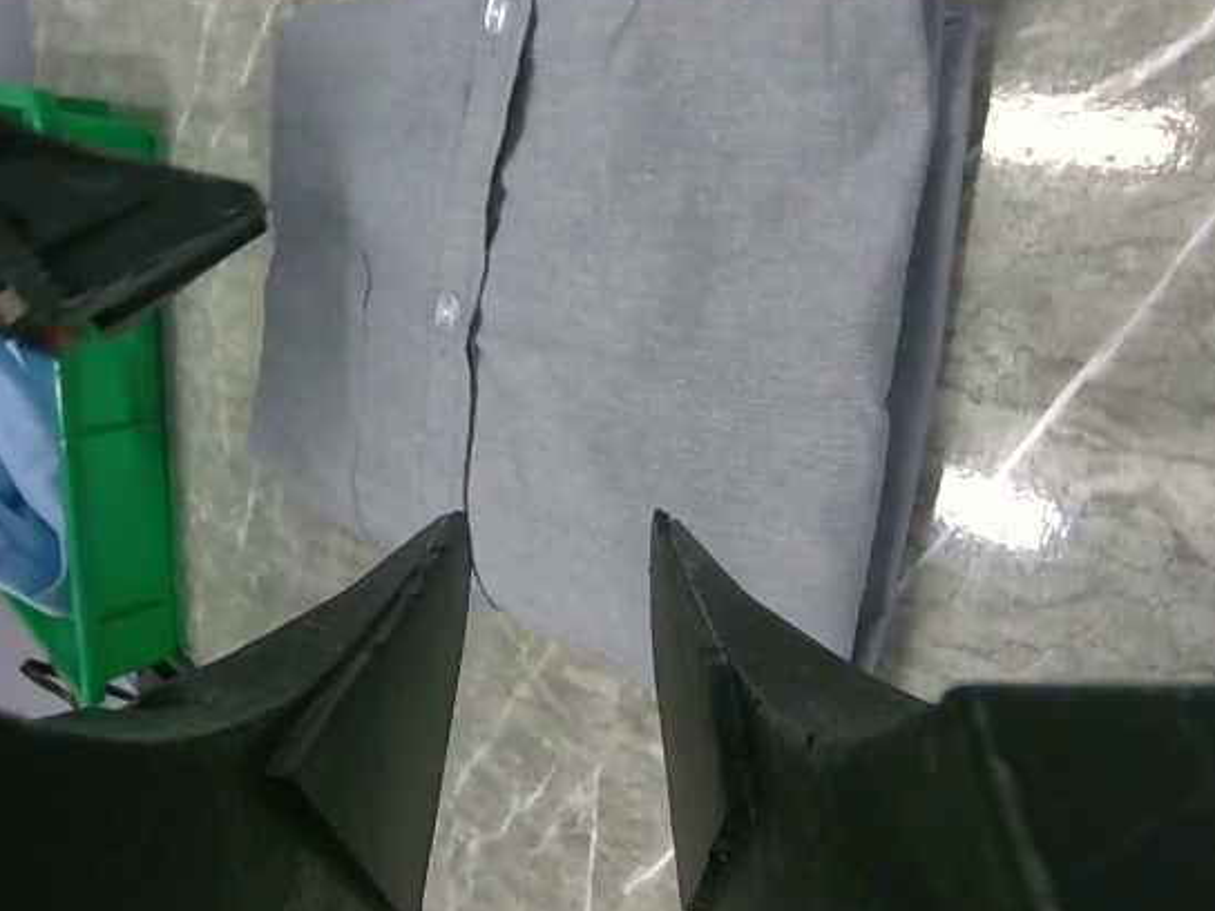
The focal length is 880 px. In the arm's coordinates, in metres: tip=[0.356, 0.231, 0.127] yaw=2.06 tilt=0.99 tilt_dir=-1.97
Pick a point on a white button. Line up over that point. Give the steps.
White button: pixel (496, 10)
Going straight down, the gripper lands at: (816, 462)
Gap right in the picture ≈ -0.103 m
Gap up in the picture ≈ 0.120 m
Picture right, in the arm's axes = (cos(yaw), sin(yaw)) = (cos(2.06), sin(2.06)) = (-0.470, 0.883)
Picture up, in the arm's axes = (-sin(yaw), cos(yaw)) = (-0.883, -0.470)
Move = gap right · picture right + gap up · picture up = -0.103 · (-0.470, 0.883) + 0.120 · (-0.883, -0.470) = (-0.058, -0.147) m
Goal = tip + move = (0.356, 0.231) + (-0.058, -0.147) = (0.298, 0.084) m
Distance to move = √((-0.058)² + (-0.147)²) = 0.158 m
Lined up to begin with (within 0.02 m)? 0.158 ≥ 0.02, so no
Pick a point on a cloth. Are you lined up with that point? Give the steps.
Cloth: pixel (610, 181)
Going straight down, the gripper lands at: (816, 462)
Gap right in the picture ≈ -0.061 m
Gap up in the picture ≈ 0.069 m
Picture right, in the arm's axes = (cos(yaw), sin(yaw)) = (cos(2.06), sin(2.06)) = (-0.470, 0.883)
Picture up, in the arm's axes = (-sin(yaw), cos(yaw)) = (-0.883, -0.470)
Move = gap right · picture right + gap up · picture up = -0.061 · (-0.470, 0.883) + 0.069 · (-0.883, -0.470) = (-0.032, -0.086) m
Goal = tip + move = (0.356, 0.231) + (-0.032, -0.086) = (0.324, 0.145) m
Distance to move = √((-0.032)² + (-0.086)²) = 0.092 m
Lined up (within 0.02 m)? 0.092 ≥ 0.02, so no
